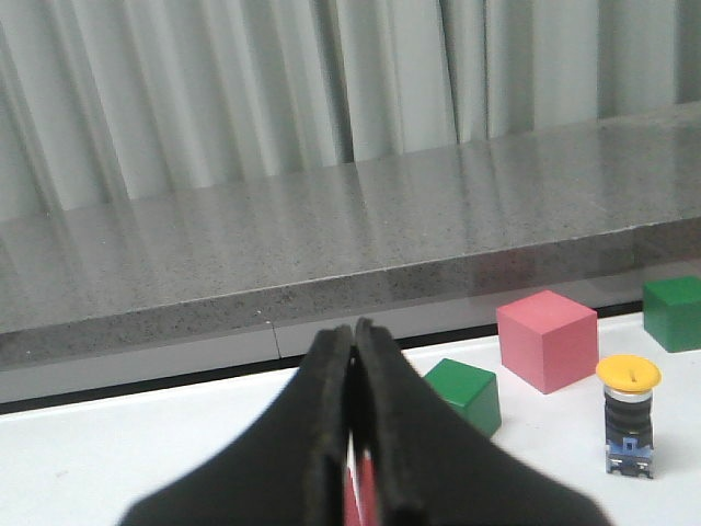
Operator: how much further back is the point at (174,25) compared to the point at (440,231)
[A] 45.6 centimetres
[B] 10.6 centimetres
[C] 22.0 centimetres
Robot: A
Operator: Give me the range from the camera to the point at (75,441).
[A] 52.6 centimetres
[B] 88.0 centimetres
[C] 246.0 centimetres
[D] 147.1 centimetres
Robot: A
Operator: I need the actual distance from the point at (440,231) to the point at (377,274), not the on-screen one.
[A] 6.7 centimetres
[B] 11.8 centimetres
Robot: B
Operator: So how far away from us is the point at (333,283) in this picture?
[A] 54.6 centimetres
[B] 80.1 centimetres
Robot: A
